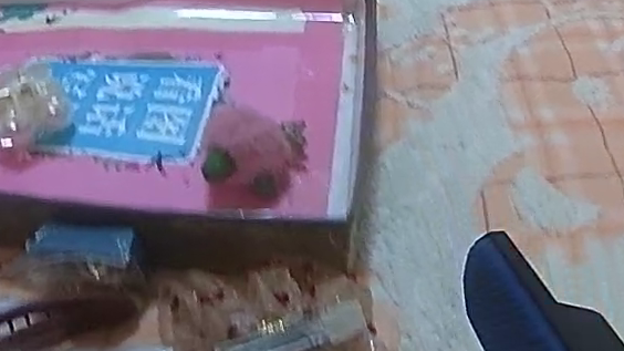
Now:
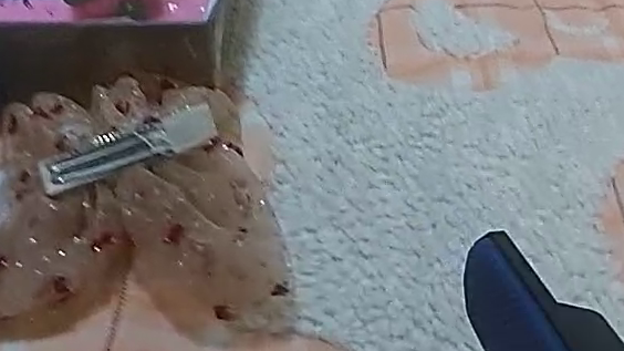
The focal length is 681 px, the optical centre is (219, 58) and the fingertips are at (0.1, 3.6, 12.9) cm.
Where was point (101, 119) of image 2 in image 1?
[261, 306]
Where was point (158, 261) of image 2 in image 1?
out of view
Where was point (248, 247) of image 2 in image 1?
out of view
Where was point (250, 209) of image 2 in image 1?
out of view
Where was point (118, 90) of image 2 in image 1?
[273, 278]
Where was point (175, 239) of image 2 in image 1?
out of view
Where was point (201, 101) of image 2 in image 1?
[350, 295]
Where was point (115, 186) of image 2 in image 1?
out of view
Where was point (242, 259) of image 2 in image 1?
out of view
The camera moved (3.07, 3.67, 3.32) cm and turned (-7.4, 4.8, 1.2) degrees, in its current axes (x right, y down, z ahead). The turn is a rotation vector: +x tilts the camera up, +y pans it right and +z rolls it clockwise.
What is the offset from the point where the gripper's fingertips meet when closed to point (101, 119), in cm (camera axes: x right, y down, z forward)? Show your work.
In image 1: (261, 306)
Lens distortion: small
With the camera's turn undone = (261, 306) rotated by (7.4, -4.8, -1.2) degrees = (207, 210)
Parallax in x = 207 − 101 = 106 px
Pixels from centre = 207 − 219 = -12 px
Depth = (focal length × move right − pixels from centre × move ahead) ÷ parallax = (681 × 3.07 − (-12) × 3.32) ÷ 106 = (2090.67 − (-39.84)) ÷ 106 = 2130.51 ÷ 106 = 20.1 cm
Right of the camera = (x − centre x) × depth ÷ focal length = (101 − 219) × 20.1 ÷ 681 = -3.5 cm
Down from the camera = (y − centre y) × depth ÷ focal length = (119 − 58) × 20.1 ÷ 681 = 1.8 cm
Offset = (right, down, depth) − fingertips = (-3.5, 1.8, 20.1) − (0.1, 3.6, 12.9) = (-3.6, -1.8, 7.2) cm
Would closing now pinch that exact spot? no
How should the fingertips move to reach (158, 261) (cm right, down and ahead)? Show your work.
In image 1: out of view, so can't triangulate
Estimated depth ≈ 16.5 cm
Right of the camera ≈ -1.5 cm
Down from the camera ≈ 5.1 cm
Offset = (right, down, depth) − fingertips = (-1.5, 5.1, 16.5) − (0.1, 3.6, 12.9) = (-1.6, 1.5, 3.6) cm
Would closing now pinch that exact spot? no
